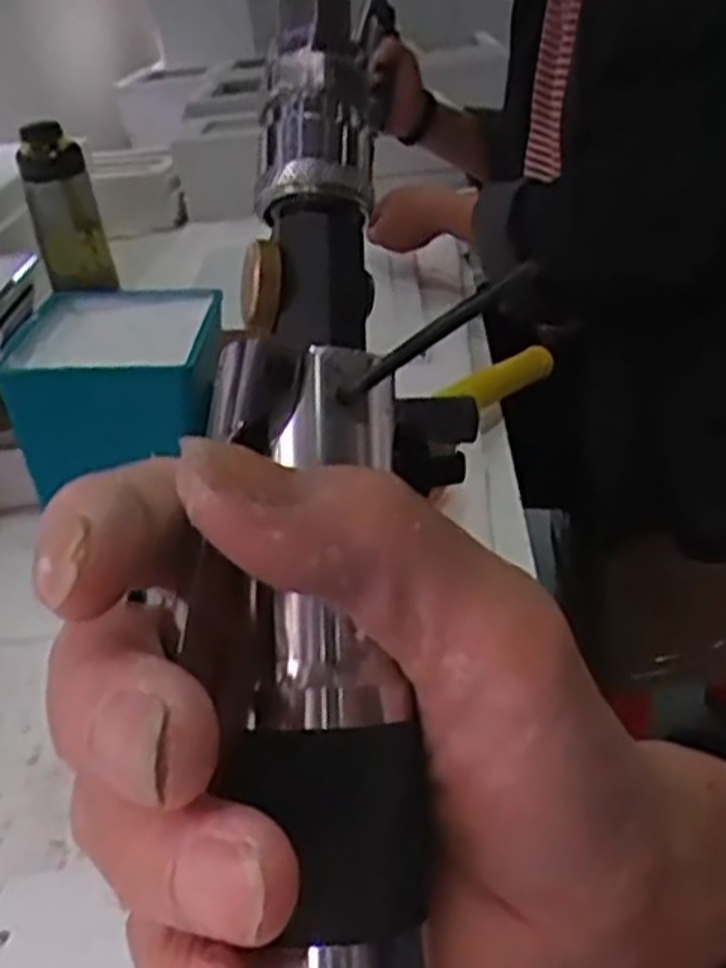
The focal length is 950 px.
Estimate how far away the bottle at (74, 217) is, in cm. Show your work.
Edge pixels: (38, 121), (86, 291)
Physical size ≈ 20.3 cm
Apparent size = √((86 − 38)² + (291 − 121)²) = 177 px
Depth = focal length × physical size ÷ apparent size = 950 × 20.3 ÷ 177 = 109.0 cm
